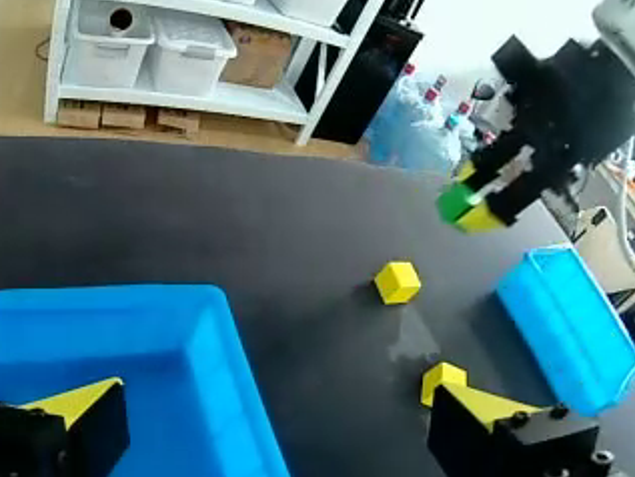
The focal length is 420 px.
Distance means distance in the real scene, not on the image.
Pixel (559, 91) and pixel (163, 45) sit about 1380 millimetres from each other.
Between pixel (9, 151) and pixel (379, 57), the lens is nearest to pixel (9, 151).
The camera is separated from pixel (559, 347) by 438 millimetres.
